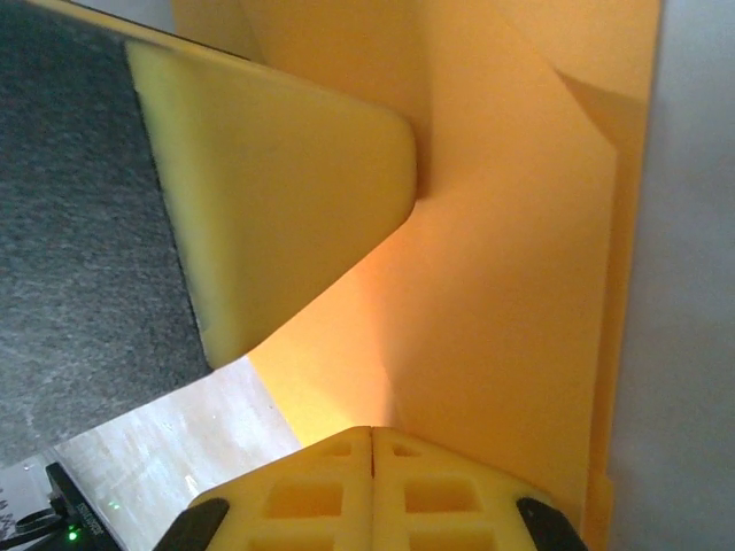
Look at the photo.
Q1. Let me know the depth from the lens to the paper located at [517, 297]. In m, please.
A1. ~0.07 m

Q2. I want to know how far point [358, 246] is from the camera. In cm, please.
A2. ~7 cm

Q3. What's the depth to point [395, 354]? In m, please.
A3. ~0.09 m

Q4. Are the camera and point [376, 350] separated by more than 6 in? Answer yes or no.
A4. no

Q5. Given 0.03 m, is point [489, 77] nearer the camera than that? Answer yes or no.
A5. no

